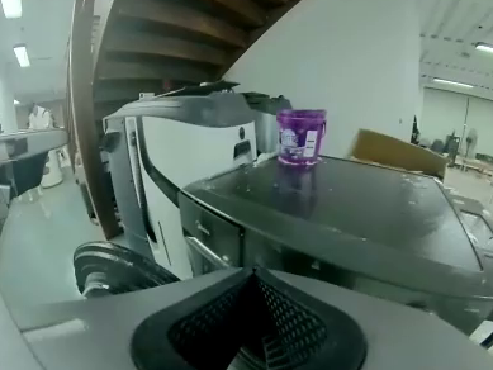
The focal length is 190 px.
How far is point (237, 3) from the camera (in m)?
1.11
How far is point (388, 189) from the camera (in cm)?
42.1
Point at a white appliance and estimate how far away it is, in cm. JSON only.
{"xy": [170, 142], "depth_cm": 60.8}
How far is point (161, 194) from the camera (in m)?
0.68
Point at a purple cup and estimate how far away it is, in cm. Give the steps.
Pixel: (302, 128)
Edges: (279, 137), (322, 137)
Size in pixels = 322 − 279 = 43 px
Real size ≈ 13.6 cm
Depth = focal length × real size / size in pixels = 190 × 13.6 / 43 = 60.1 cm
